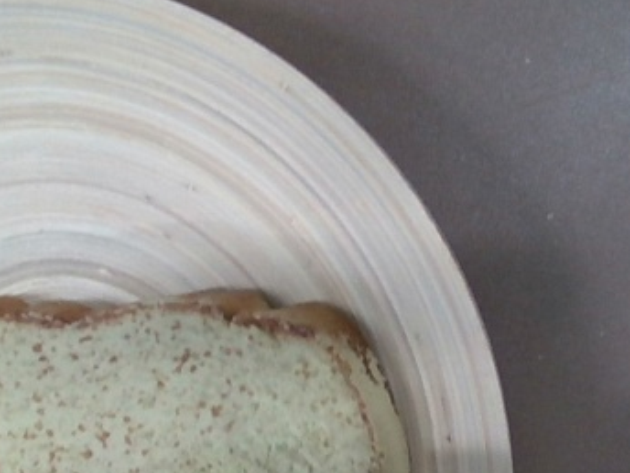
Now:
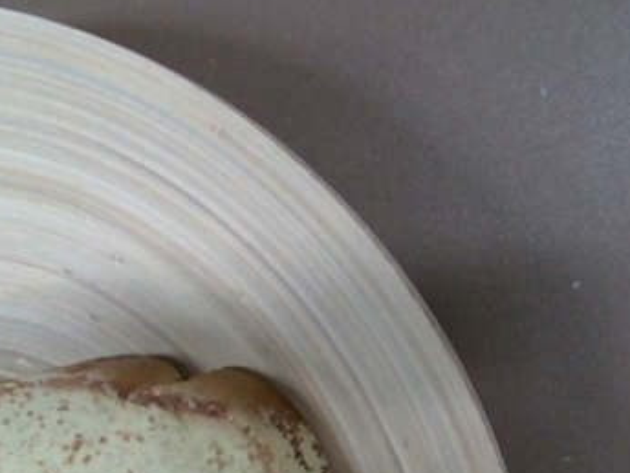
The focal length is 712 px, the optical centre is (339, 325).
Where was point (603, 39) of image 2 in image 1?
[575, 18]
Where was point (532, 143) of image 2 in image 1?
[517, 101]
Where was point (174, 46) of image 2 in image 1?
[229, 16]
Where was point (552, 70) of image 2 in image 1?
[534, 43]
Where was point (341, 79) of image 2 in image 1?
[365, 46]
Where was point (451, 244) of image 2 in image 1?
[450, 182]
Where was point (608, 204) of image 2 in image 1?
[576, 151]
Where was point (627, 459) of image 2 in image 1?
[586, 356]
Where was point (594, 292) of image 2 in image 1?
[563, 221]
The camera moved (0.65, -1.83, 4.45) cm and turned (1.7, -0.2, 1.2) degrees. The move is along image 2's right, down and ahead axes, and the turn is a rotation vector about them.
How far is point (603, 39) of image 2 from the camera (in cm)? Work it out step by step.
Match in image 1: (575, 18)
Lens distortion: small
With the camera's turn undone = (575, 18) rotated by (-1.7, 0.2, -1.2) degrees = (569, 38)
Disparity in x = 569 - 603 = -34 px
Pixels from centre = 569 - 339 = 230 px
Depth = (focal length * move right - pixels from centre * move ahead) / disparity = (712 * 0.65 - 230 * 4.45) / (-34) = (462.8 - 1023.5) / (-34) = -560.7 / (-34) = 16.5 cm
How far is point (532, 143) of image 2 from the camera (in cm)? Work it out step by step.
Match in image 1: (517, 101)
Lens distortion: small
With the camera's turn undone = (517, 101) rotated by (-1.7, 0.2, -1.2) degrees = (514, 120)
Disparity in y = 120 - 143 = -23 px
Pixels from centre = 120 - 325 = -205 px
Depth = (focal length * move down - pixels from centre * move ahead) / disparity = (712 * (-1.83) - (-205) * 4.45) / (-23) = (-1302.96 - (-912.25)) / (-23) = -390.71 / (-23) = 17.0 cm
